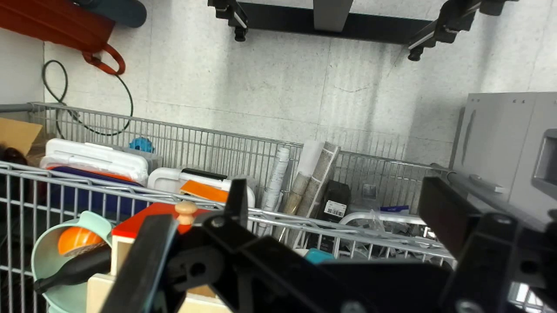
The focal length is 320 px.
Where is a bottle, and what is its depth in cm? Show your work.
Location: (89, 263)
Opposite edges: (68, 260), (78, 283)
Size in pixels = sqrt((78 - 68)^2 + (283 - 260)^2) = 25 px
Actual size ≈ 3.0 cm
Distance from the camera = focal length * actual size / size in pixels = 320 * 3.0 / 25 = 38.4 cm
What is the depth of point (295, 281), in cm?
7.8
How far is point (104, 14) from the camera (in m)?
0.937
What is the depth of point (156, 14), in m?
1.073
